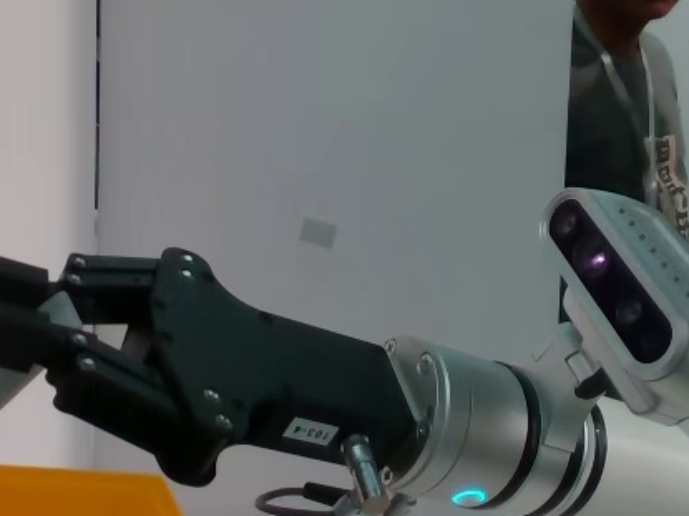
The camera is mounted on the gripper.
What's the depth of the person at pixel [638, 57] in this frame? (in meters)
The person at pixel [638, 57] sits about 1.621 meters away.

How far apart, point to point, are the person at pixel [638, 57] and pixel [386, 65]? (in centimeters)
Around 88.5 centimeters, point to point.

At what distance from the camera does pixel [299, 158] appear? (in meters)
The camera is 0.875 meters from pixel [299, 158].

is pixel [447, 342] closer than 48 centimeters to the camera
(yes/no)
no

